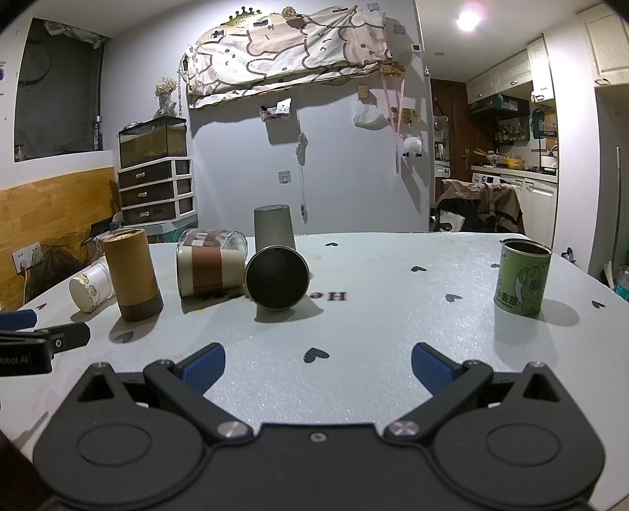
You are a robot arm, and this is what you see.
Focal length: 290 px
- How far back from the lens is the table at x=393, y=275?
- Measured from the camera, the table at x=393, y=275 is 0.46 meters away.
- What is the Euclidean distance between pixel x=565, y=304 and the table at x=393, y=275?
- From pixel x=565, y=304 to the table at x=393, y=275 it is 0.29 meters.
- Can you estimate how far pixel x=75, y=201 is from pixel x=230, y=190?
- The direct distance between pixel x=230, y=190 and pixel x=75, y=201 works out to 0.84 meters.
- Report the point-to-point distance between pixel x=488, y=171 and pixel x=336, y=112.
- Taking depth into account, pixel x=488, y=171 and pixel x=336, y=112 are 2.21 meters apart.
- How much distance separates the camera from pixel x=488, y=171?
- From the viewpoint of this photo, pixel x=488, y=171 is 2.55 meters away.
